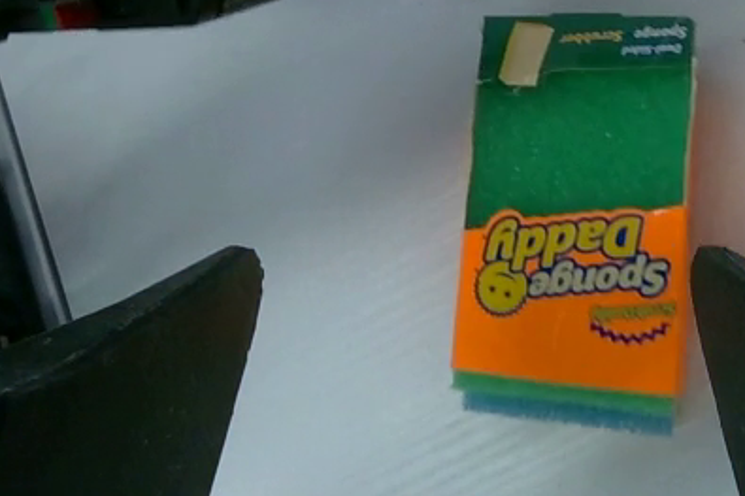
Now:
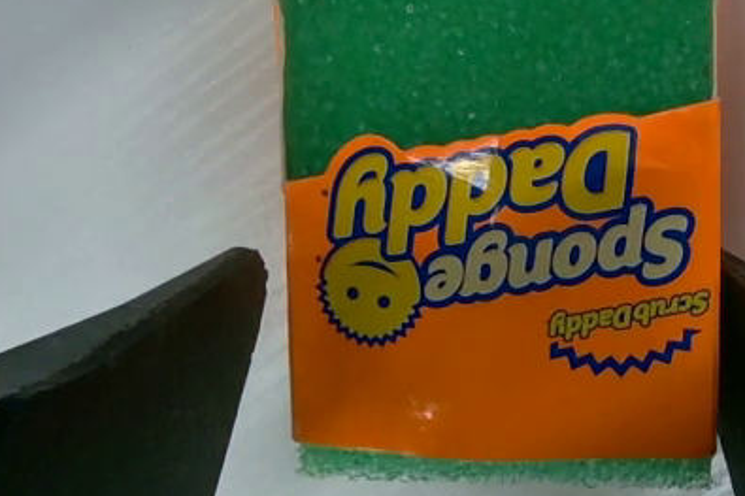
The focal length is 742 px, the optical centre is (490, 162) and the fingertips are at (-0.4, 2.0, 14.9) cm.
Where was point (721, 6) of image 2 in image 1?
[695, 156]
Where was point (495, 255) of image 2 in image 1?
[566, 273]
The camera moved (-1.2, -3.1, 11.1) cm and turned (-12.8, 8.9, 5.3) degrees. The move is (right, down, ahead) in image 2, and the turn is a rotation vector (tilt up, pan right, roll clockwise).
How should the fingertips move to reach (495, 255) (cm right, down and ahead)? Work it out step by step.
Same point in image 1: (566, 273)
Lens distortion: small
With the camera's turn undone = (566, 273) rotated by (12.8, -8.9, -5.3) degrees = (452, 104)
Shift in y = 104 - 255 = -151 px
Pixels from centre = 104 - 162 = -58 px
Depth = (focal length · move down - pixels from centre · move ahead) / shift = (742 · (-3.1) - (-58) · 11.1) / (-151) = (-2300.2 - (-643.8)) / (-151) = -1656.4 / (-151) = 11.0 cm
Right of the camera = (x - centre x) · depth / focal length = (495 - 490) · 11.0 / 742 = 0.1 cm
Down from the camera = (y - centre y) · depth / focal length = (255 - 162) · 11.0 / 742 = 1.4 cm
From the fingertips = (right, down, depth) - fingertips = (0.1, 1.4, 11.0) - (-0.4, 2.0, 14.9) = (0.5, -0.6, -3.9) cm
Between the fingers? no
